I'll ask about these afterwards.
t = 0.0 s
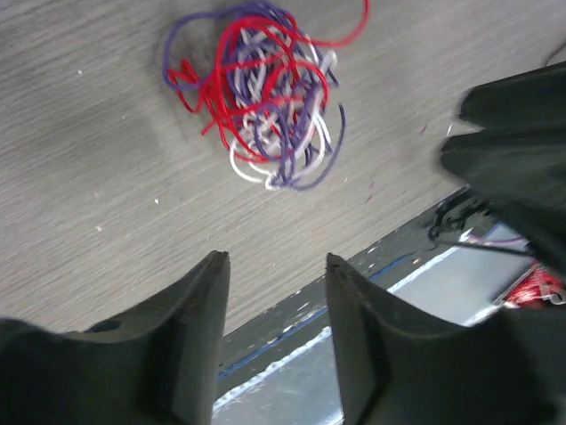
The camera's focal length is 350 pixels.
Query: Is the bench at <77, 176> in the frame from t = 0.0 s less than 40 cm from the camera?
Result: yes
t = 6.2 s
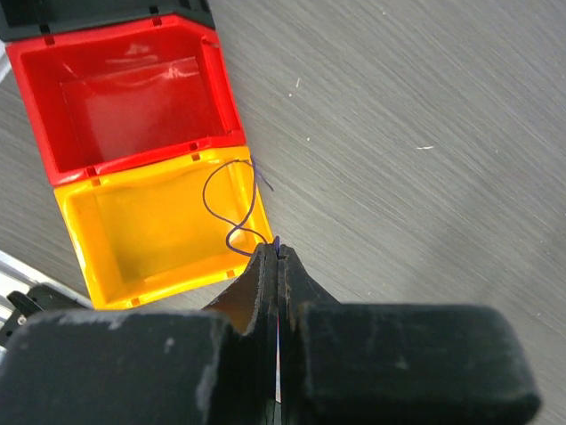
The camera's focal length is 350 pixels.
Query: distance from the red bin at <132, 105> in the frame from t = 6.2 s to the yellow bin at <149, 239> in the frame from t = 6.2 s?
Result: Looks like 14.5 cm.
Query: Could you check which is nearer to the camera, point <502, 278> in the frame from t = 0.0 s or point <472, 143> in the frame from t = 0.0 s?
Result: Going with point <472, 143> in the frame from t = 0.0 s.
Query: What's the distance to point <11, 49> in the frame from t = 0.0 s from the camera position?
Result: Around 13.2 cm.
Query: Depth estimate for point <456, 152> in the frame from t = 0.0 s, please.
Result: It's 11.7 cm away.
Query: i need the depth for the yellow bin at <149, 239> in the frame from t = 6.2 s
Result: Close to 38.2 cm.
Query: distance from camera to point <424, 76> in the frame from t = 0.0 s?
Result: Depth: 25.0 cm.
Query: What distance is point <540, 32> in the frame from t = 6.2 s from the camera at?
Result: That's 48.8 cm.
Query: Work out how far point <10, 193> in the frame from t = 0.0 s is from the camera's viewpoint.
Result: It's roughly 16.2 cm from the lens.
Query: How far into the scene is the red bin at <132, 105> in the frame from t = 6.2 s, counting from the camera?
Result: Roughly 37.3 cm from the viewpoint.
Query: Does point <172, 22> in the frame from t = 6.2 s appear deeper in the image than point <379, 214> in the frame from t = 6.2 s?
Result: no
